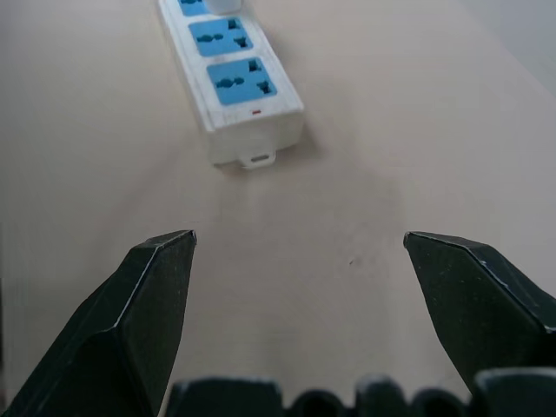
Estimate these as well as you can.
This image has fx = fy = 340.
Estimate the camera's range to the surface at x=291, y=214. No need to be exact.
0.19 m

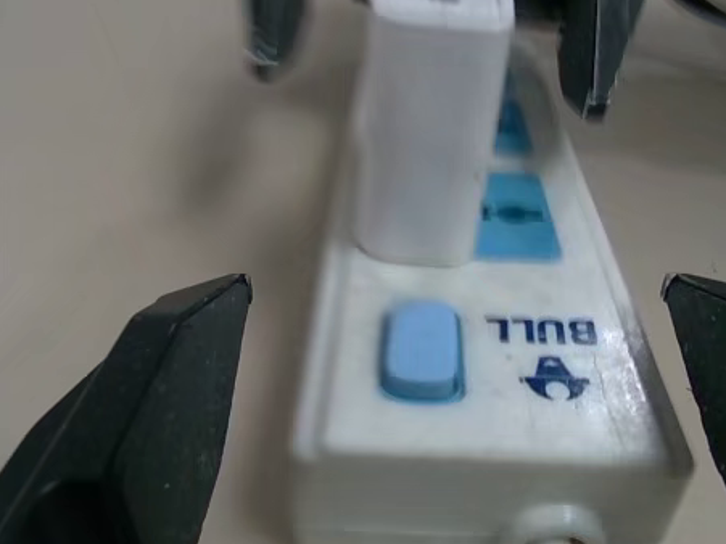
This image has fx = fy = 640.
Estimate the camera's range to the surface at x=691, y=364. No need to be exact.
0.10 m

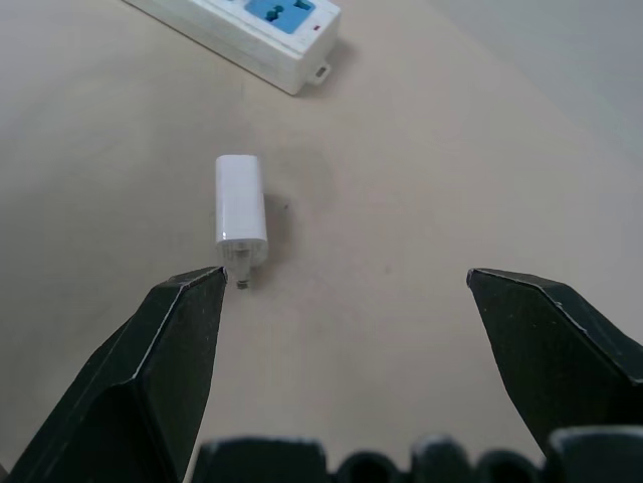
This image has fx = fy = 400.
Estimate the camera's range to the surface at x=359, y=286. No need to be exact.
0.21 m

